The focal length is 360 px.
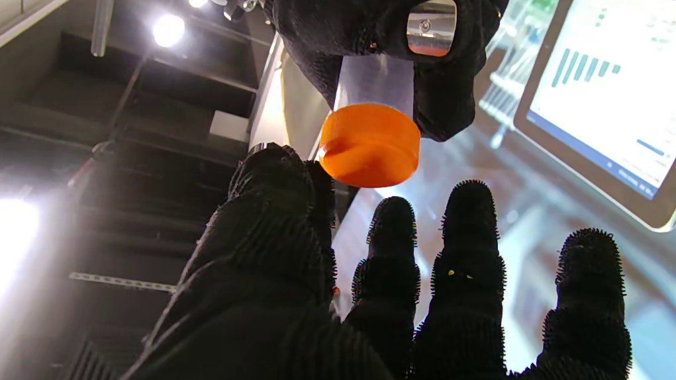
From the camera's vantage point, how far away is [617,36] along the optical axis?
640 mm

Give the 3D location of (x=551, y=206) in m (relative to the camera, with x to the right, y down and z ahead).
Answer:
(0.419, 0.031, 0.677)

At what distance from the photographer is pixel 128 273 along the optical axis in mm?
2892

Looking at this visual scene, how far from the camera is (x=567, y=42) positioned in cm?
73.4

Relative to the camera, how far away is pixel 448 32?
110mm

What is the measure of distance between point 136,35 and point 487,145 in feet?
15.901

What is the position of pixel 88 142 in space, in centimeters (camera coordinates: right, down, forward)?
(-225.9, -42.8, 347.4)

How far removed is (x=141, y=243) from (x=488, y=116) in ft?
10.192

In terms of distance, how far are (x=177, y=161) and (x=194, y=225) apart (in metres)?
0.746

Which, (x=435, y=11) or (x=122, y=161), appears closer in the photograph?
(x=435, y=11)

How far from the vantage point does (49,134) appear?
3361mm

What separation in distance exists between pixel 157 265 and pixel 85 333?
3.389 ft

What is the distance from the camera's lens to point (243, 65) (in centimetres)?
479.4

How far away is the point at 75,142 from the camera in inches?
134.55

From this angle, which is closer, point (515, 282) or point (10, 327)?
point (515, 282)

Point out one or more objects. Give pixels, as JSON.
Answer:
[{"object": "orange cap", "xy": [371, 142]}, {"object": "clear test tube", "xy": [374, 83]}]

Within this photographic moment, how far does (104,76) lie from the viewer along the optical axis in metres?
4.448

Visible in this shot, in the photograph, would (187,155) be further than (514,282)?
Yes
